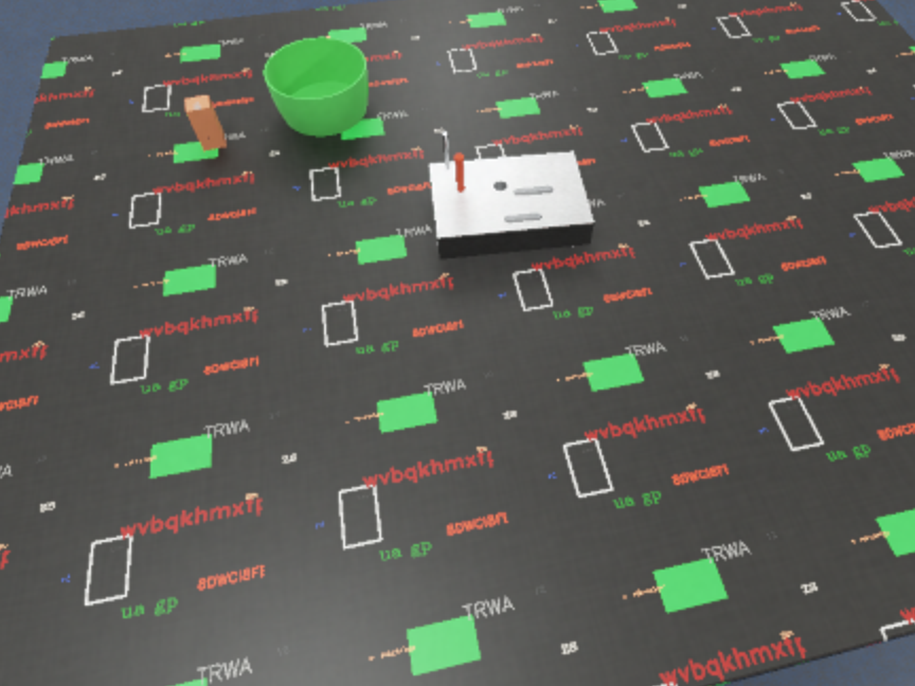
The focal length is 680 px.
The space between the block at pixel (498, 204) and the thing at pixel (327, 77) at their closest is 156 millimetres.
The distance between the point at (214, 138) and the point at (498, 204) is 404 millimetres.
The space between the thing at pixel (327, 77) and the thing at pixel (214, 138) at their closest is 75 millimetres.
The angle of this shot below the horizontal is 58°.
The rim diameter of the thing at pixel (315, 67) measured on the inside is 131 millimetres.
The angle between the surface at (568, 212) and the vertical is 89°.
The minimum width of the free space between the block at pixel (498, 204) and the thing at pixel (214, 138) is 291 millimetres.
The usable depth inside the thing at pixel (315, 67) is 65 millimetres.
